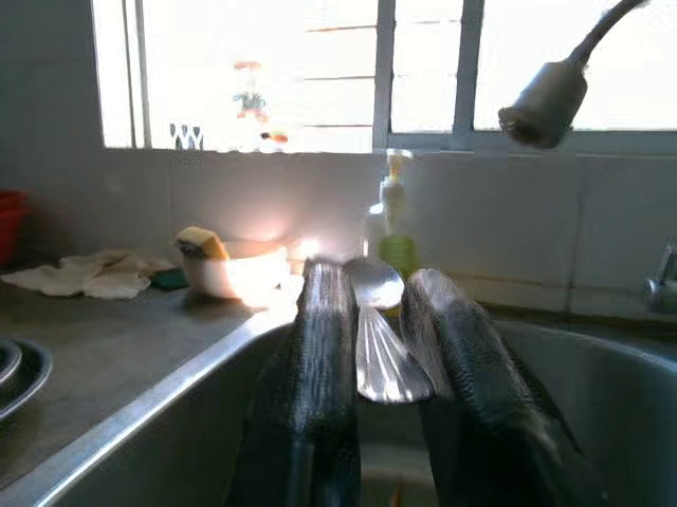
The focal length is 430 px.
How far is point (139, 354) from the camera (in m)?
0.393
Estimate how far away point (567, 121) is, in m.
0.280
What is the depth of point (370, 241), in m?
0.513
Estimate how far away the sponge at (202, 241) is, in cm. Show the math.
Real size ~ 3.5 cm
Endpoints: (200, 258), (204, 230)
Apparent size = sqrt((204 - 200)**2 + (258 - 230)**2) = 28 px
Distance from the camera = focal length * real size / apparent size = 430 * 3.5 / 28 = 53.8 cm
